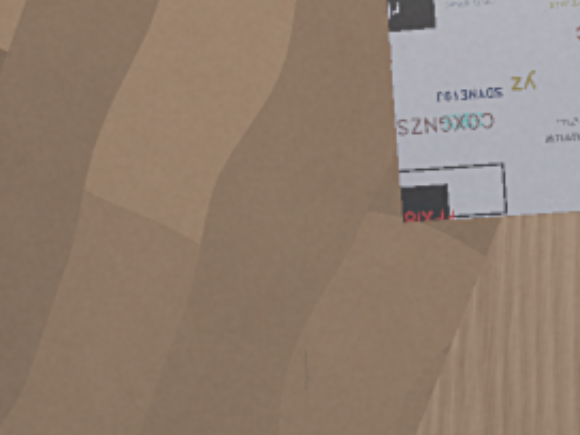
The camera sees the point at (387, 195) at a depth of 31.2 cm.
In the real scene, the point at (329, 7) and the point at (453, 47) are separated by 4.2 cm, point to point.
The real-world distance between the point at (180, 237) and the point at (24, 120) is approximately 6.6 cm.
